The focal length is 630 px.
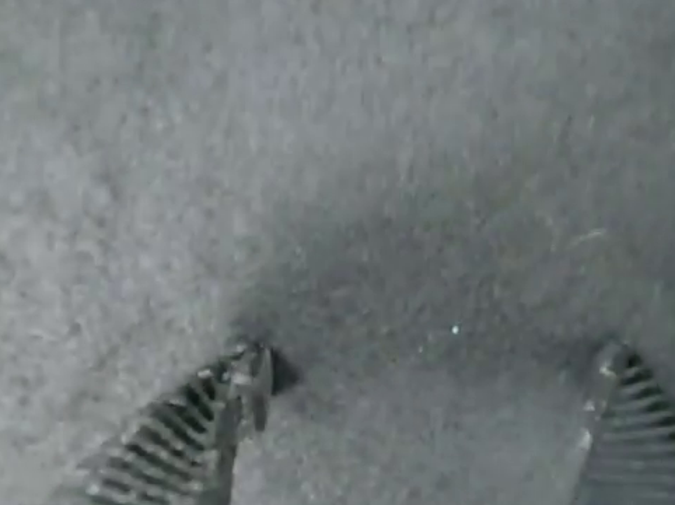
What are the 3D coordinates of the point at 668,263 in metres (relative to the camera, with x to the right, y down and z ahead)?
(0.059, 0.002, 0.116)

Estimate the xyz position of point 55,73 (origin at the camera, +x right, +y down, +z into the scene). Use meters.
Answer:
(-0.042, -0.027, 0.095)

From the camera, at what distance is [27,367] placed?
4.33 inches

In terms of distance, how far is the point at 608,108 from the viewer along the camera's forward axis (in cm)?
10.5

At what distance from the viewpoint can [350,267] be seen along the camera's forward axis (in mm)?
111

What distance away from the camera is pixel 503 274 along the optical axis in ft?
0.37

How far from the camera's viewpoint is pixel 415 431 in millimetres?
119

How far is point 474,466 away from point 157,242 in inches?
2.84

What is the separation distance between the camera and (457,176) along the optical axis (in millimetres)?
107

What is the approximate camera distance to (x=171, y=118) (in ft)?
0.32

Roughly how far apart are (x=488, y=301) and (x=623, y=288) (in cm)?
2.5

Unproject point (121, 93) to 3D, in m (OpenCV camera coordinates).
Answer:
(-0.032, -0.024, 0.095)

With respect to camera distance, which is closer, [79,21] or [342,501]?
[79,21]

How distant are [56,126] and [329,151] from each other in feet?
0.14

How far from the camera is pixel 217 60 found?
94 mm

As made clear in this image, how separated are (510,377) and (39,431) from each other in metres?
0.09

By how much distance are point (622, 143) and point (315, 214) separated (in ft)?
0.17

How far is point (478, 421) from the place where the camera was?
4.71 inches

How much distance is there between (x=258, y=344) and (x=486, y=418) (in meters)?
0.04

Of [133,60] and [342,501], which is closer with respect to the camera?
[133,60]
